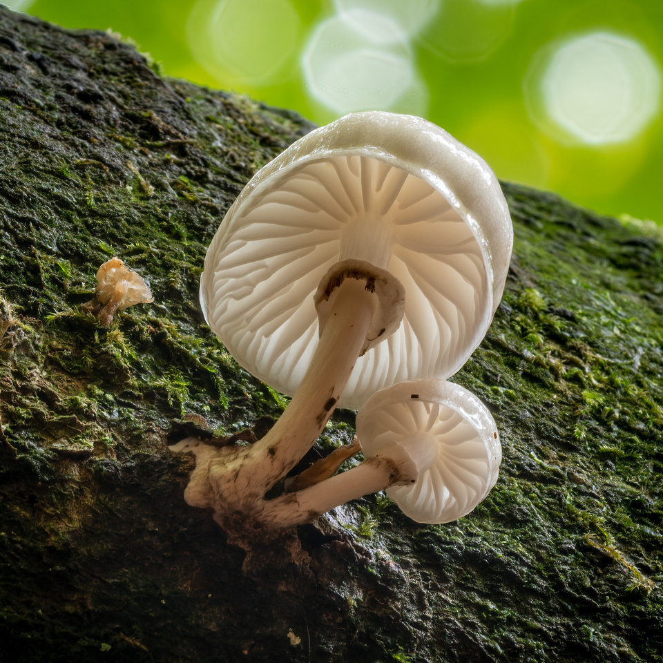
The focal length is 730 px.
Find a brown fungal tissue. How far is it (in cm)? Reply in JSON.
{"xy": [117, 291], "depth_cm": 12.1}
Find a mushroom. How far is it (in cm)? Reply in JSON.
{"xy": [351, 277], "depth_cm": 10.6}
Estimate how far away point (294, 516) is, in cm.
10.3
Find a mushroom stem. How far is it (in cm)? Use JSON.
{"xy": [309, 394], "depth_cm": 10.6}
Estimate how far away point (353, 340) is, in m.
0.107
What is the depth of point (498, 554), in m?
0.124
